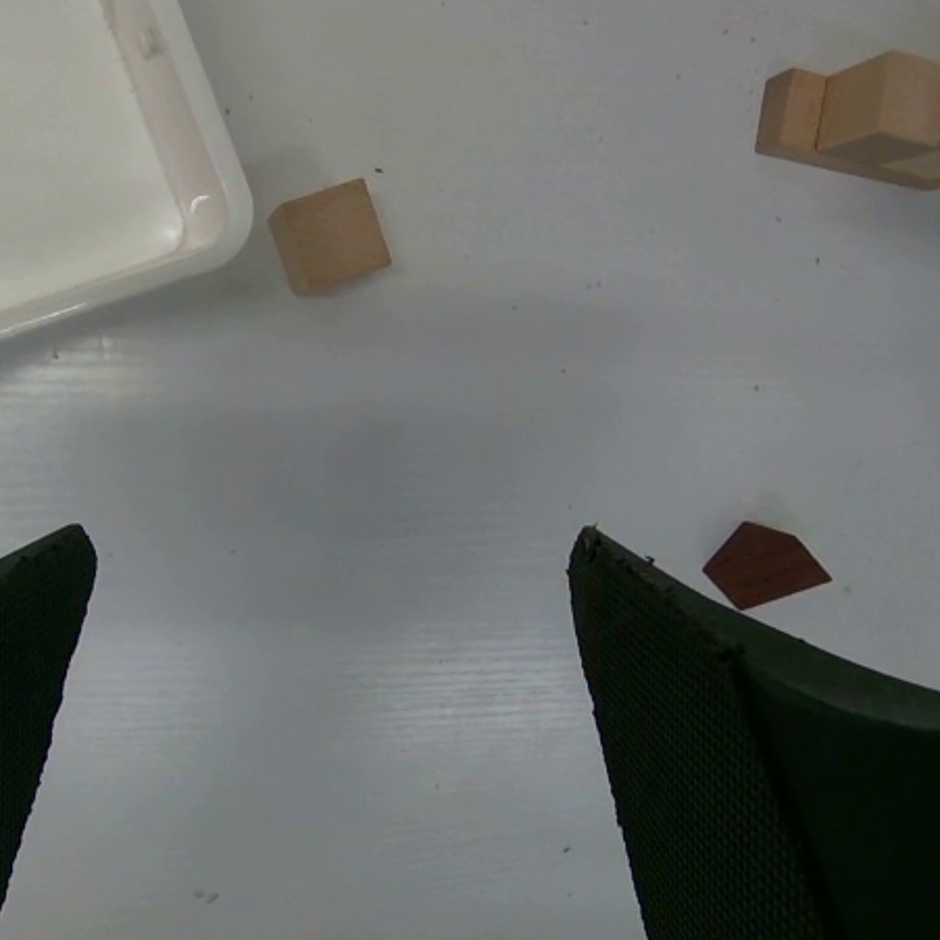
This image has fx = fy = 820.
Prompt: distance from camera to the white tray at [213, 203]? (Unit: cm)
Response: approx. 28.4 centimetres

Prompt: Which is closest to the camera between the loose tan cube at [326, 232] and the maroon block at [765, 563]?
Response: the loose tan cube

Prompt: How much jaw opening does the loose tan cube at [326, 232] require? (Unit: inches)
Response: approx. 1.4 inches

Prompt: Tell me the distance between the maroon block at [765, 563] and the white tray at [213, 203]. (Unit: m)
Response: approx. 0.263 metres

